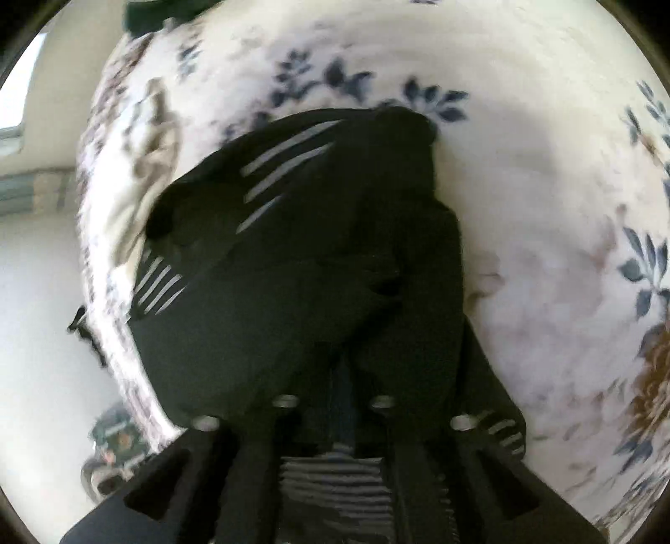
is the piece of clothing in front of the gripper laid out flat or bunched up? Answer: it's bunched up and rumpled.
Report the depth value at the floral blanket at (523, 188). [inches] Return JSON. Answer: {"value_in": 5.0}
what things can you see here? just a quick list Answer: dark garment with pale stripes, floral bedding, crumpled pale cloth, gripper fingers, part of a window
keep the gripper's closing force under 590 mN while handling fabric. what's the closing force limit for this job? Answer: under 590 mN
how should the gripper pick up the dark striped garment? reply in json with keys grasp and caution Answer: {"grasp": "pinch a raised fold of the fabric and lift slowly", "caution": "avoid grabbing the bedding underneath"}
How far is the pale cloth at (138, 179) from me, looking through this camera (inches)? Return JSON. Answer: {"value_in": 9.7}
